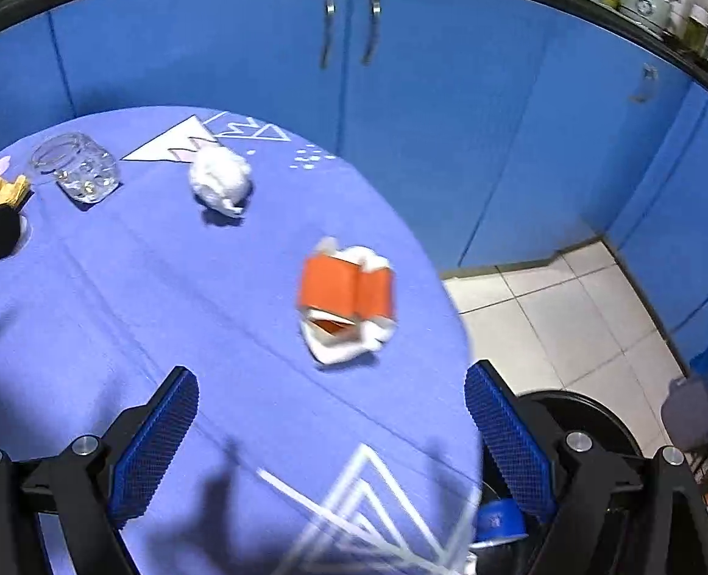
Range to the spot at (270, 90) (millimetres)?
436 mm
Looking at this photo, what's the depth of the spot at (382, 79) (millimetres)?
476 mm
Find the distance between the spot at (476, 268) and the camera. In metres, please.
1.064 m
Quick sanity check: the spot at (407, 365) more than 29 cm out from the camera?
No
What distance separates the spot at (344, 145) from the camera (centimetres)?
55.4 cm
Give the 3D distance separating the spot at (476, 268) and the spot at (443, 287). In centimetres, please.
88.4 cm
